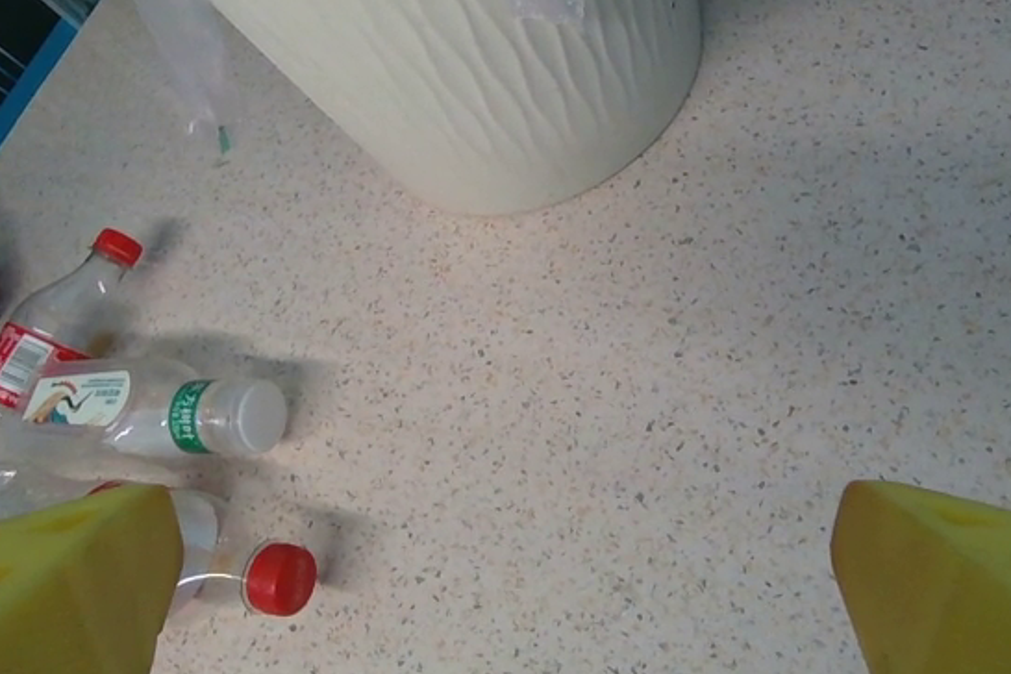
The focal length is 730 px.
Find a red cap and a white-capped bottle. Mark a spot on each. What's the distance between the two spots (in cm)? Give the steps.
Red cap: at (280, 580), depth ≈ 31.8 cm
White-capped bottle: at (174, 415), depth ≈ 38.3 cm
Gap across the image ≈ 9.5 cm
Depth gap = 38.3 − 31.8 = 6.5 cm
Straight-line distance = √(gap across the image² + depth gap²) = √(9.5² + 6.5²) = 11.5 cm
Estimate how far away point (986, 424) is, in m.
0.277
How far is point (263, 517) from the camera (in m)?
0.386
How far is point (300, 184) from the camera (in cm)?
50.9
